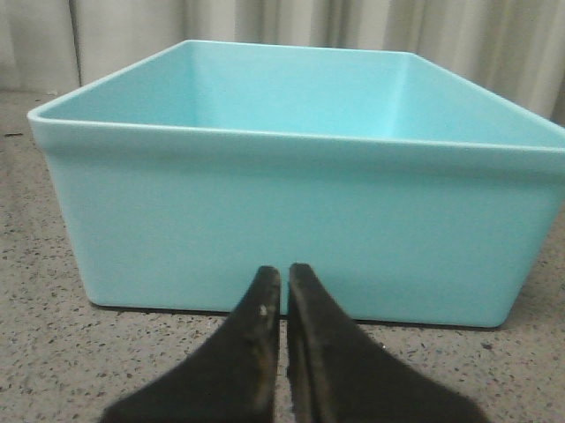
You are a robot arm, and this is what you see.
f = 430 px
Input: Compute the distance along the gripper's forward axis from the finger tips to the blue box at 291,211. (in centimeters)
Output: About 8.1 cm.
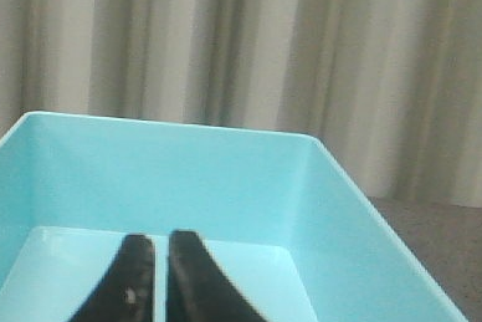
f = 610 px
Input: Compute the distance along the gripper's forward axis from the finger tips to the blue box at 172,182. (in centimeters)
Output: About 36.1 cm.
